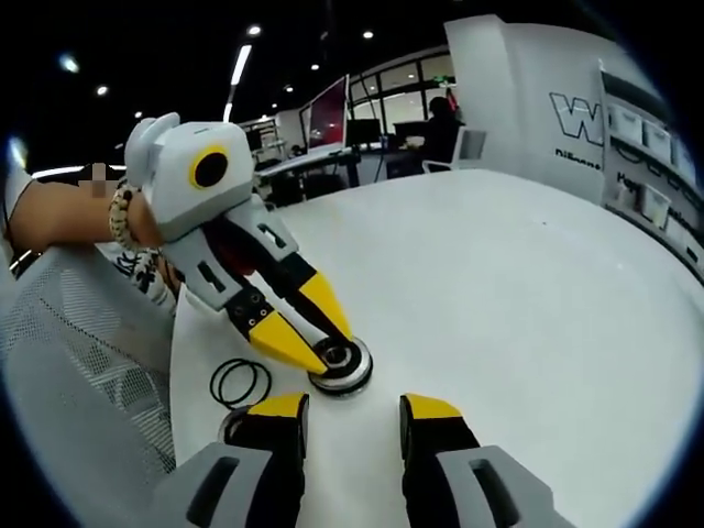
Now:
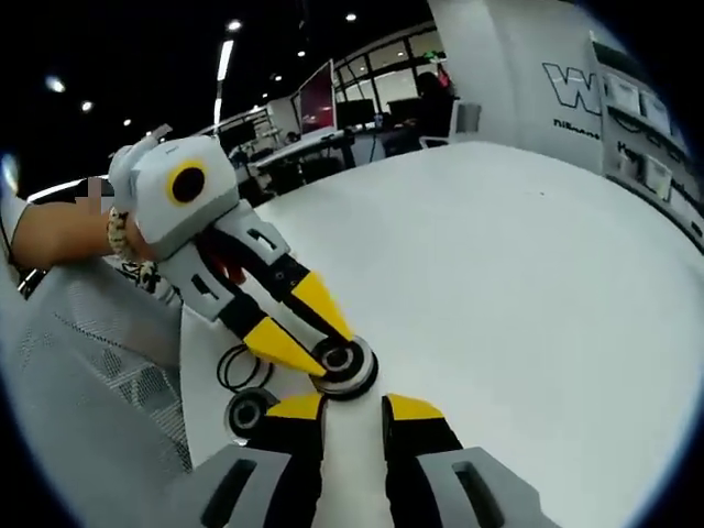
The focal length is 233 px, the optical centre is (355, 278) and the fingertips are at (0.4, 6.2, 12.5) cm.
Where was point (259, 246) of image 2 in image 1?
[268, 242]
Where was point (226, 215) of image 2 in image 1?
[237, 206]
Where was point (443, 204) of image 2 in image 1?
[449, 228]
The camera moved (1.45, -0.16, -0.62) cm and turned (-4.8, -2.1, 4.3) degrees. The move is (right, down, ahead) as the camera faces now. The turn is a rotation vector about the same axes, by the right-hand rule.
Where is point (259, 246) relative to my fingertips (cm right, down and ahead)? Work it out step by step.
In image 1: (268, 242)
Lens distortion: too large to triangulate
Depth by eye ≈ 14.0 cm
Right of the camera ≈ -6.2 cm
Down from the camera ≈ -2.0 cm
Offset = (right, down, depth) - fingertips = (-6.2, -2.0, 14.0) - (0.4, 6.2, 12.5) = (-6.6, -8.2, 1.5) cm
Between the fingers? no
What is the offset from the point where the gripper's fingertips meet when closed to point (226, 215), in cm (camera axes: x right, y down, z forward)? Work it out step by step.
In image 1: (237, 206)
Lens distortion: too large to triangulate
Depth by eye ≈ 13.8 cm
Right of the camera ≈ -8.8 cm
Down from the camera ≈ -4.3 cm
Offset = (right, down, depth) - fingertips = (-8.8, -4.3, 13.8) - (0.4, 6.2, 12.5) = (-9.2, -10.5, 1.3) cm
Between the fingers? no
